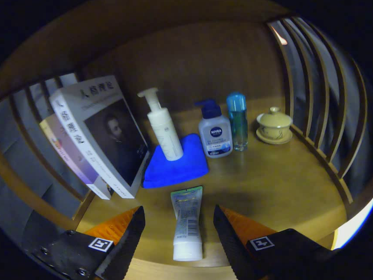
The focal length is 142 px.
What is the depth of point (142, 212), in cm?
13.8
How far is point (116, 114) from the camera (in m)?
0.257
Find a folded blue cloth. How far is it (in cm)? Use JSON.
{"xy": [177, 165], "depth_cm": 28.0}
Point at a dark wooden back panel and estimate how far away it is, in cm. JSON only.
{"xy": [195, 61], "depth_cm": 25.0}
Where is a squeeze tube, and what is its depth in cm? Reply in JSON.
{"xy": [187, 222], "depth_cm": 16.7}
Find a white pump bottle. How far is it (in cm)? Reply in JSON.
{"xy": [163, 126], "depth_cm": 26.1}
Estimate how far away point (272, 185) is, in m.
0.200
